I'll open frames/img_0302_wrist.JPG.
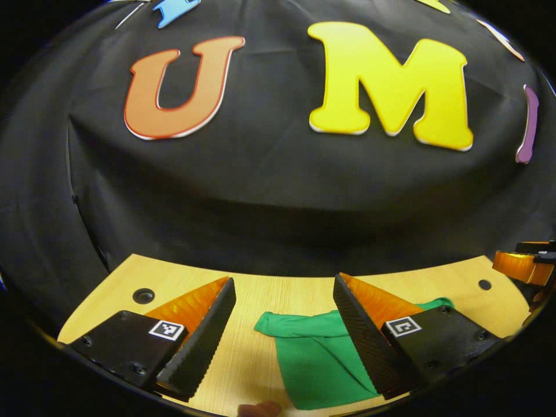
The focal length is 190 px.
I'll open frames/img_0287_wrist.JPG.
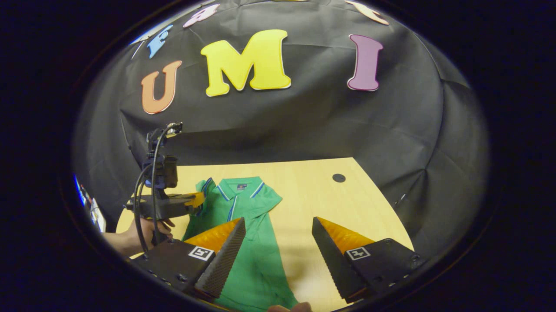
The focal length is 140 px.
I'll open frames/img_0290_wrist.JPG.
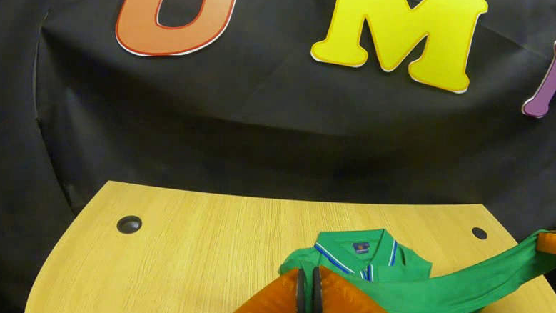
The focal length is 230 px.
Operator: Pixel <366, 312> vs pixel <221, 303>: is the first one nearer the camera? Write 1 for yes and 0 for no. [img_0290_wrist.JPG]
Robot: 1
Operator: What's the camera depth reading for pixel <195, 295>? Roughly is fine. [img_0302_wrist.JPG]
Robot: 10 cm
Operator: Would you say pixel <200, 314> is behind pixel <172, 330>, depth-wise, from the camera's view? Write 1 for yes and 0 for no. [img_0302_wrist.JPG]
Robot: 1
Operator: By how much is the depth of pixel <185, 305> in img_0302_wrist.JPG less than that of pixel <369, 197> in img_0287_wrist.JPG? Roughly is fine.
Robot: 32 cm
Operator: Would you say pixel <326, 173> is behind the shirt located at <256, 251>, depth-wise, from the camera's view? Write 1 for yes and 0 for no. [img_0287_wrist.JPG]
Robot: 1
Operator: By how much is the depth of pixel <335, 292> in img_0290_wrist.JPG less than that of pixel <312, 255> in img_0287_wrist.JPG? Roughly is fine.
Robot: 16 cm
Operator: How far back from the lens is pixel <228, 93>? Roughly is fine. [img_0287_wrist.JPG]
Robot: 46 cm
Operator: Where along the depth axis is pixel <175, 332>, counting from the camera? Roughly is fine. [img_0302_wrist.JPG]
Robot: 6 cm
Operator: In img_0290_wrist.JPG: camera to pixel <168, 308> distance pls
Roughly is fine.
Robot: 22 cm
